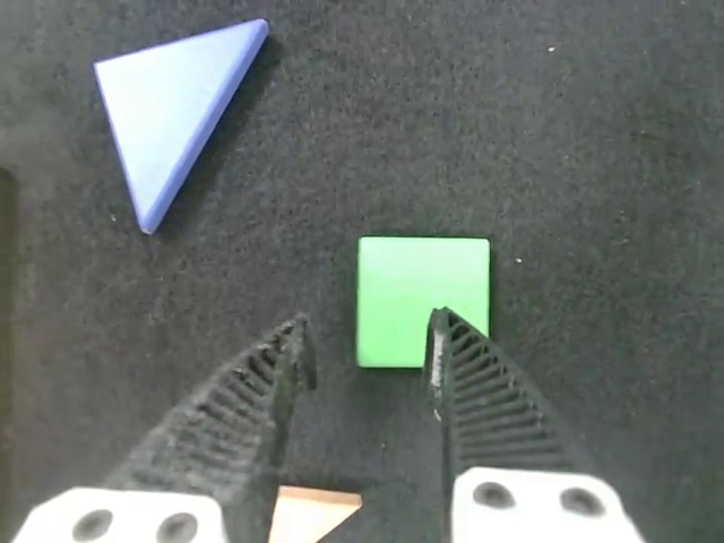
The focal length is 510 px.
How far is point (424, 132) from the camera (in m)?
0.150
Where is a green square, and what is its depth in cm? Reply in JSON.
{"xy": [423, 295], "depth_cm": 14.0}
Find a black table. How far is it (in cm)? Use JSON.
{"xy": [588, 112], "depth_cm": 15.0}
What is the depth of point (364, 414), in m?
0.146
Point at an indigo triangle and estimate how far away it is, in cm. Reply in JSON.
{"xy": [170, 103], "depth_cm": 14.1}
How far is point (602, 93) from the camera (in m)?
0.150
